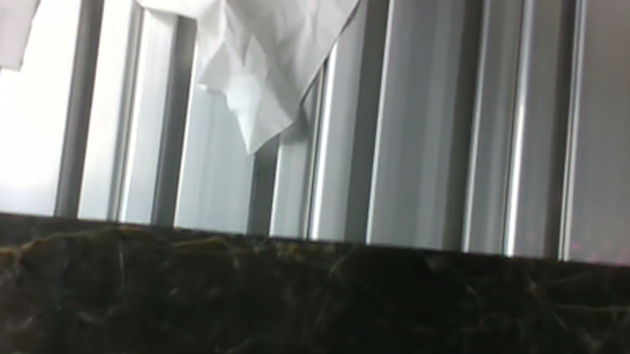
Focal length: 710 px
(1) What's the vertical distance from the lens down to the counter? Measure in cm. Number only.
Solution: 28.8
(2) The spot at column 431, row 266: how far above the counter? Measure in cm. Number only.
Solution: 0.0
